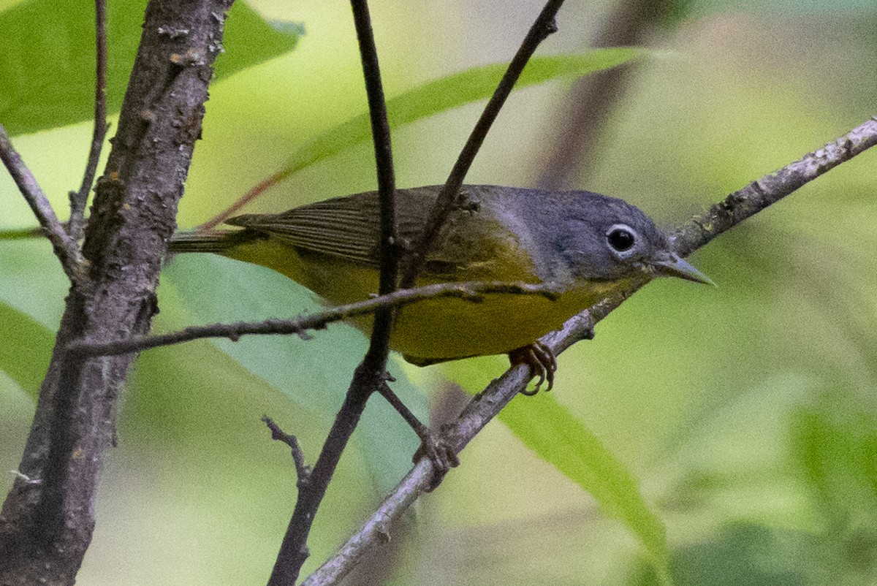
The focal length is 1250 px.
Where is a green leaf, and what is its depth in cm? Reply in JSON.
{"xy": [454, 99], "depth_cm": 24.9}
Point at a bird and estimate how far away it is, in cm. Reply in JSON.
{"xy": [462, 250], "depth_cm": 24.6}
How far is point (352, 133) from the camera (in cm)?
24.7
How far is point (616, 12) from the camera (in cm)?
31.0
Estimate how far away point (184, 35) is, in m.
0.189
